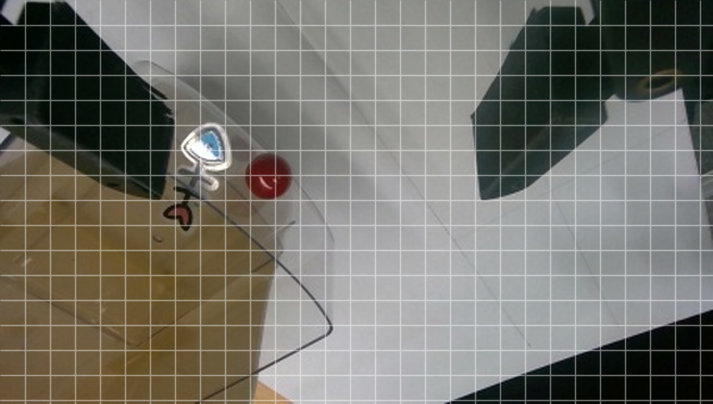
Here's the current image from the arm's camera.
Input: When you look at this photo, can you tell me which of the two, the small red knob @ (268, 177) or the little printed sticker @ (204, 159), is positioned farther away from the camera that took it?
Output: the little printed sticker
